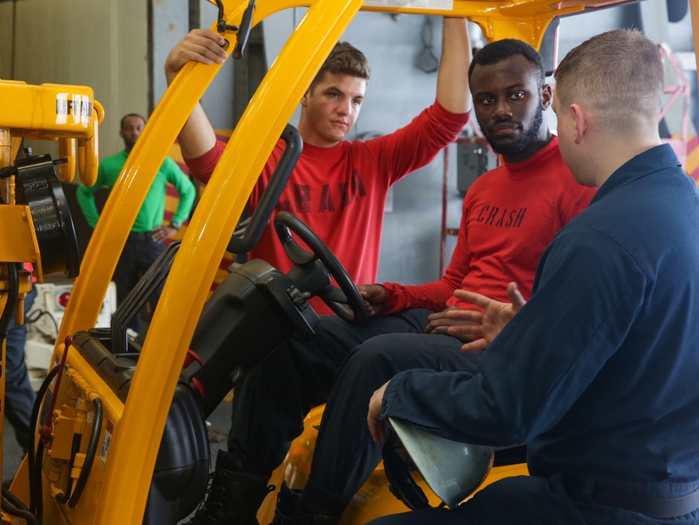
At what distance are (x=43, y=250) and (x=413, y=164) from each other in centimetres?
183

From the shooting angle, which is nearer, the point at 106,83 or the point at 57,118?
the point at 57,118

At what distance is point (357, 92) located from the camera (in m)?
3.24

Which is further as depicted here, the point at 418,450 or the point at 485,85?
the point at 485,85

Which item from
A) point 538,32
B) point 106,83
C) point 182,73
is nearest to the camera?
point 182,73

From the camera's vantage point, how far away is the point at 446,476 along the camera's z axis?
1.82 m

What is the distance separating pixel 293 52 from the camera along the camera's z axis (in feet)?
6.16

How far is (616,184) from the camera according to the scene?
68.4 inches

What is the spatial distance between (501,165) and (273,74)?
4.38 feet

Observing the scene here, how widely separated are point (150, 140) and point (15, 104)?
2.54 ft

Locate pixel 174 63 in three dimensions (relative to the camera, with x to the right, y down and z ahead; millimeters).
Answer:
(-532, -603, 2625)

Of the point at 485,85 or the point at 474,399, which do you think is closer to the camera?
the point at 474,399

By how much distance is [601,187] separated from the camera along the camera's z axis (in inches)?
69.8

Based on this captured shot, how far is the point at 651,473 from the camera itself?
5.42 feet

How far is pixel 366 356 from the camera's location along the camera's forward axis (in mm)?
2360

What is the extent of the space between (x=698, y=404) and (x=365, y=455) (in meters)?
0.93

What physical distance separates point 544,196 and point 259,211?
950 millimetres

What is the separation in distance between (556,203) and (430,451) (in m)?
1.03

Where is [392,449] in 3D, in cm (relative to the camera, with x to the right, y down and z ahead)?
(10, 42, 198)

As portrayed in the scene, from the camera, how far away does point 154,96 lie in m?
7.62

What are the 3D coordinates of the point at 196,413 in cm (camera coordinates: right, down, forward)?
(-36, 36, 206)

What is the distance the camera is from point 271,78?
1859mm

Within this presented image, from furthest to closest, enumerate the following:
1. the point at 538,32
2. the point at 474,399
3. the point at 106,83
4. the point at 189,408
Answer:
the point at 106,83 > the point at 538,32 > the point at 189,408 > the point at 474,399
